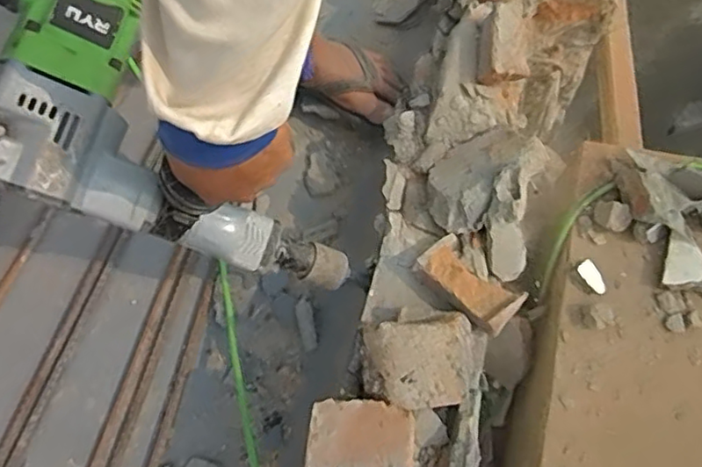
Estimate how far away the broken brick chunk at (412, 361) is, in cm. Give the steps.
Opposite edges: (360, 361), (476, 361)
Physical size ≈ 10.3 cm
Apparent size = 476 − 360 = 116 px
Focal length ≈ 620 px
Distance = focal length × physical size ÷ apparent size = 620 × 10.3 ÷ 116 = 55.1 cm
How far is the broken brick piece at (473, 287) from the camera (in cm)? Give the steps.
Opposite edges: (426, 249), (512, 318)
Physical size ≈ 10.6 cm
Apparent size = √((512 − 426)² + (318 − 249)²) = 110 px
Distance = focal length × physical size ÷ apparent size = 620 × 10.6 ÷ 110 = 59.7 cm
